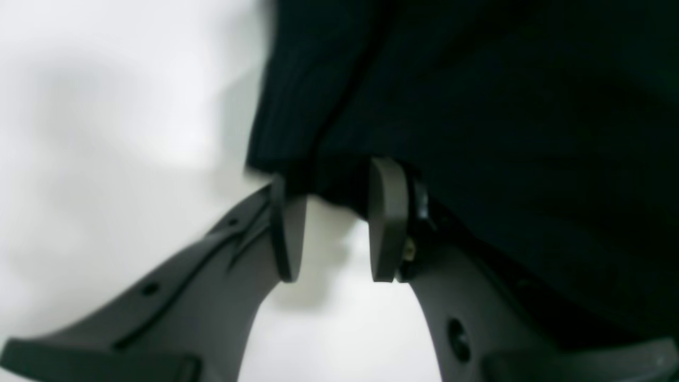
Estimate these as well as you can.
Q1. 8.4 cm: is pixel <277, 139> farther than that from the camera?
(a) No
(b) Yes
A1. b

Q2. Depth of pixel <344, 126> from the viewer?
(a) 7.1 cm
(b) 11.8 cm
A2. b

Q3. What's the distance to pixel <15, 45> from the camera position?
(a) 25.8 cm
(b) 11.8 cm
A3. b

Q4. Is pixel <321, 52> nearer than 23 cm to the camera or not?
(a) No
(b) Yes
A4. b

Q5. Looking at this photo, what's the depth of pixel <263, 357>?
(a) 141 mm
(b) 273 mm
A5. a

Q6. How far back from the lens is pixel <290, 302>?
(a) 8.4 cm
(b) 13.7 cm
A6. b

